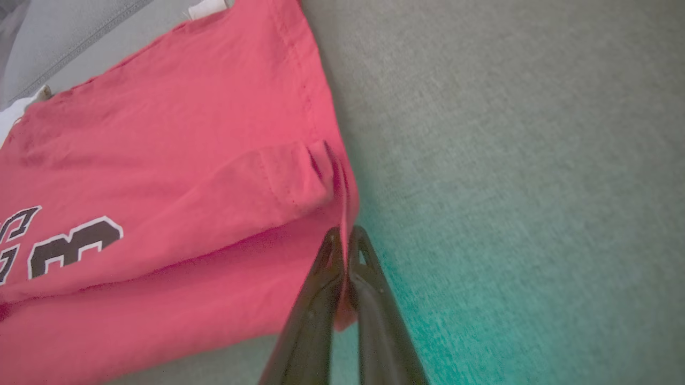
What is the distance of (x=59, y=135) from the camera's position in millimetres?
185

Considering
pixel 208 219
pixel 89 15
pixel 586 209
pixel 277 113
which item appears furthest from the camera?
pixel 89 15

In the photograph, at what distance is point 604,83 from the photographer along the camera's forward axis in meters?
0.109

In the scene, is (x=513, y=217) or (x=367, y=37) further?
(x=367, y=37)

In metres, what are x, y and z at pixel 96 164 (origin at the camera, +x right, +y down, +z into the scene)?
(-0.159, -0.032, 0.165)

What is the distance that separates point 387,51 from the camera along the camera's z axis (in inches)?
5.55

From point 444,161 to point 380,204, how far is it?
0.111 ft

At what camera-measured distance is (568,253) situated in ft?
0.310

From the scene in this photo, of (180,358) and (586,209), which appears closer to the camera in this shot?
(586,209)

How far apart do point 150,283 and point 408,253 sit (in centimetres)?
13.4

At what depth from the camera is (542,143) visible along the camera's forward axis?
10.8 cm

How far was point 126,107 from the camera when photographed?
17.4cm

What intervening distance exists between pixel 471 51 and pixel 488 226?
90mm

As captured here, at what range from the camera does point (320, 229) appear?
118 millimetres

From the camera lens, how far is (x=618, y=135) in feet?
0.333

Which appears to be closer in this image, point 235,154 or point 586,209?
point 586,209

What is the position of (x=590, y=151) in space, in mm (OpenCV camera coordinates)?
(100, -25, 102)

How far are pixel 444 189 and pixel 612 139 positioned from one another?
6.9 centimetres

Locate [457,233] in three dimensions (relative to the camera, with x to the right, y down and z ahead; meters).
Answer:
(0.046, 0.008, 0.106)

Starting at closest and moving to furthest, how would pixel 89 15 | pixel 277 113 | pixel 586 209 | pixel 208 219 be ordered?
1. pixel 586 209
2. pixel 208 219
3. pixel 277 113
4. pixel 89 15

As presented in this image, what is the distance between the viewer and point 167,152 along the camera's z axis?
0.151 meters

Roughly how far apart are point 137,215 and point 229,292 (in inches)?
2.93

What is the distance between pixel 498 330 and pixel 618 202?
0.217ft
